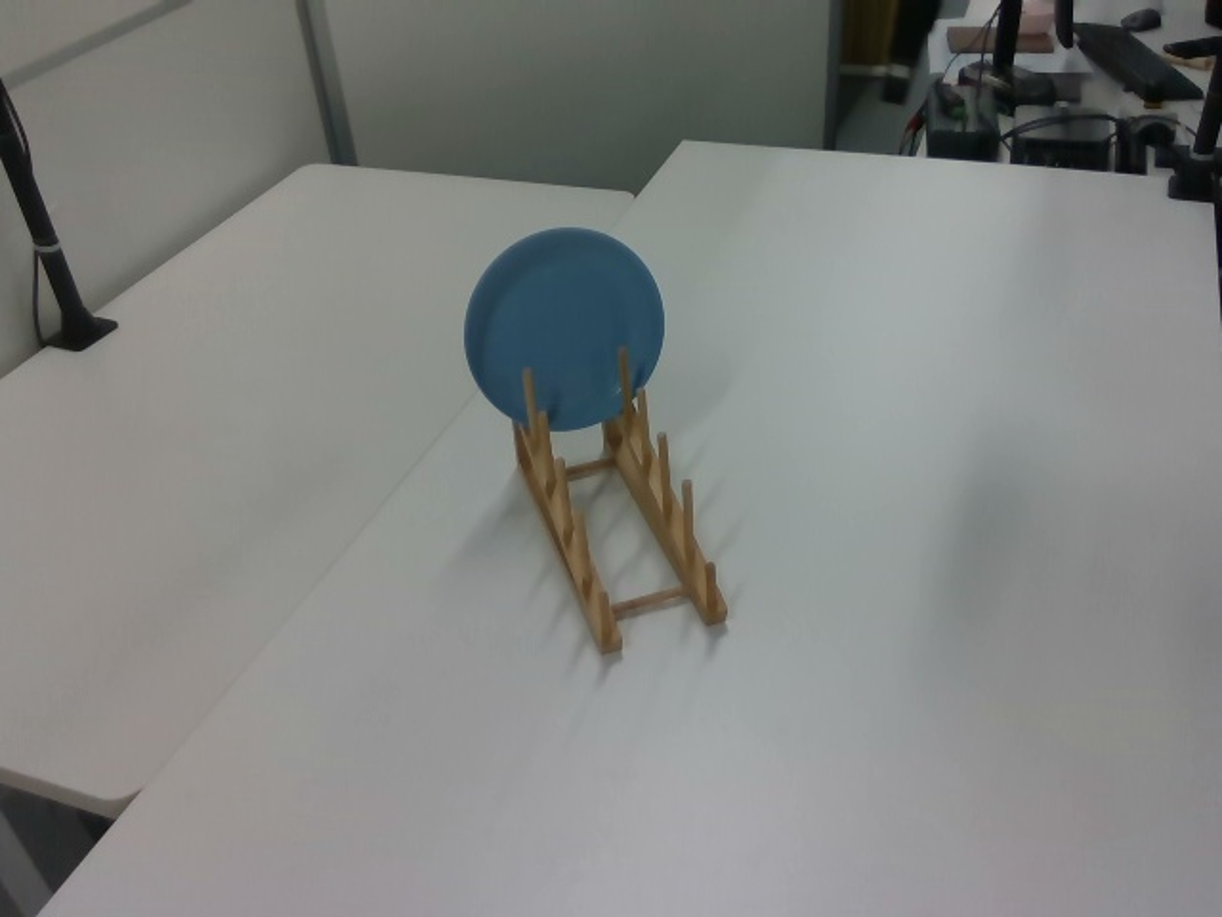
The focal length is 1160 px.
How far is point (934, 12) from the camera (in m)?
0.958
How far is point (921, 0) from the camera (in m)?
0.921
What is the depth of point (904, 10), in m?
0.928
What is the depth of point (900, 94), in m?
0.984
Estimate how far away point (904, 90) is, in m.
0.988
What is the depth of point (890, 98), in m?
0.995
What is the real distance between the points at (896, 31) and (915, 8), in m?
0.022
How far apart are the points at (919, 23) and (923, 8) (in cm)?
1.2
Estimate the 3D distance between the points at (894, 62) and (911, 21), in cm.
4.2
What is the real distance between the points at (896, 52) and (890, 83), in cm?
3.7
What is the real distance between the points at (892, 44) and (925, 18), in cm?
3.2
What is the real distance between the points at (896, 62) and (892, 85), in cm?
2.0
